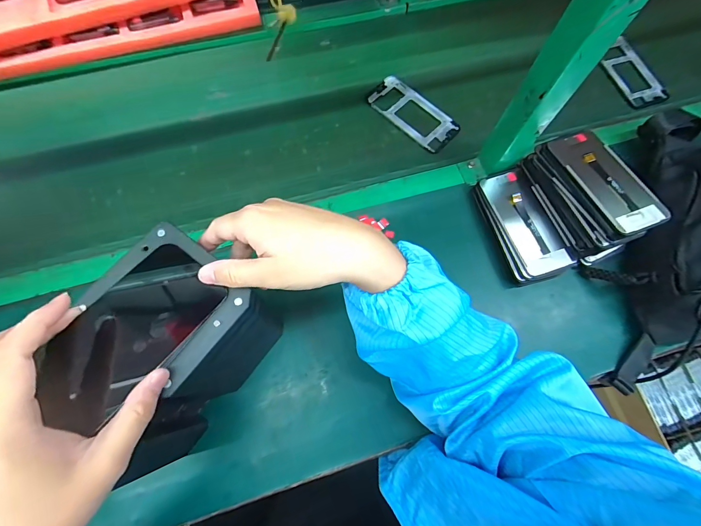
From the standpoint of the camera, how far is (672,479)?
0.734 feet

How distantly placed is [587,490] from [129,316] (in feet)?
2.416

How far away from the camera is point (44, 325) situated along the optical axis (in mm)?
217

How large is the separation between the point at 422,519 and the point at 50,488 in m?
0.279

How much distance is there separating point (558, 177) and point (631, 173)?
0.084 m

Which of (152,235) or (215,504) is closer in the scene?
(152,235)

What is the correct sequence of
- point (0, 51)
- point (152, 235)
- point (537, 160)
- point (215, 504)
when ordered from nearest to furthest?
point (152, 235)
point (215, 504)
point (537, 160)
point (0, 51)

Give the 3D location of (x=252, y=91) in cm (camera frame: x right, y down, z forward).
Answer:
(-16.6, -29.2, 58.3)

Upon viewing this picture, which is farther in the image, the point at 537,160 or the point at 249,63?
the point at 249,63

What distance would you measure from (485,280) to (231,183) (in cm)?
40.2

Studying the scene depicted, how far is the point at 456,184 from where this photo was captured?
0.524 metres

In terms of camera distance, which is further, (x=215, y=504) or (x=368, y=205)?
(x=368, y=205)

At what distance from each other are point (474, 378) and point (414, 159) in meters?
0.359

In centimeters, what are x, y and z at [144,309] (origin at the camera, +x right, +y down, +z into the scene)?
(-40.7, 9.1, 68.3)

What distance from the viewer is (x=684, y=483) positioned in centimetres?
22.2

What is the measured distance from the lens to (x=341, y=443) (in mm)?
410

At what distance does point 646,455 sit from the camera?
23.4 cm

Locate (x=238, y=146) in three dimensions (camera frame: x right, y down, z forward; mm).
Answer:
(-178, -186, 547)

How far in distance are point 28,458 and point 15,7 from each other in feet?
2.370

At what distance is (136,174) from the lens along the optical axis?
20.86 inches

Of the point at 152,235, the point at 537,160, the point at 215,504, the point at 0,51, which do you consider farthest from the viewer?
the point at 0,51

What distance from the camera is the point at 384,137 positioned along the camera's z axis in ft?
1.855

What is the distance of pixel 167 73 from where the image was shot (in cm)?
59.2
